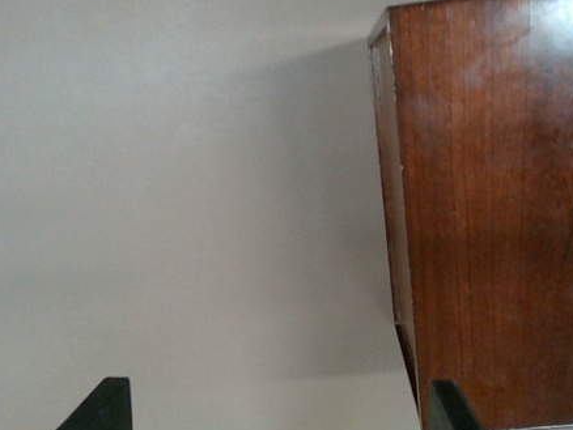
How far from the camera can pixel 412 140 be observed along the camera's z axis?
1.191 ft

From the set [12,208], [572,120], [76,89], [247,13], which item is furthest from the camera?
[12,208]

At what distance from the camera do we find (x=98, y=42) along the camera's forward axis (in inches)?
22.83

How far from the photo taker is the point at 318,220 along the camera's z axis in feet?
1.977

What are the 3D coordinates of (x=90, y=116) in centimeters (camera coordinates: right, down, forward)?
(-22.8, -11.4, 60.1)

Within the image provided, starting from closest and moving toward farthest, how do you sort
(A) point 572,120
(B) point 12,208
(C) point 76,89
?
(A) point 572,120 → (C) point 76,89 → (B) point 12,208

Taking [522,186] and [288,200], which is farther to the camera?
[288,200]

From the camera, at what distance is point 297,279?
0.623 metres

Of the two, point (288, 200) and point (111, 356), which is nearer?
point (288, 200)

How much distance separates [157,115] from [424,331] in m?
0.385

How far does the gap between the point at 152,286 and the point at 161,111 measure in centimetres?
21.7

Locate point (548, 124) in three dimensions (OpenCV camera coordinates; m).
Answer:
(0.187, -0.064, 0.351)

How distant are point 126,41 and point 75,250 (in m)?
0.262

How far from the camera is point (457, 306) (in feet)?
1.278

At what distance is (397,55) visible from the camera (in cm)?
35.1

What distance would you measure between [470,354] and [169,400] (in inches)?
17.15

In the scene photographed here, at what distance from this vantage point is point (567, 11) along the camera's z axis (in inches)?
13.12

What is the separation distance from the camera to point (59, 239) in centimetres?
64.1

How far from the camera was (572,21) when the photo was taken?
335 mm

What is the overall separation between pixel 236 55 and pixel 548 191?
0.361 m

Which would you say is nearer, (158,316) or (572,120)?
(572,120)

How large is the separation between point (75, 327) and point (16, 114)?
0.275 metres

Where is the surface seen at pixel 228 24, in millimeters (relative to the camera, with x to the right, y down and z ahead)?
(-64, -211, 561)
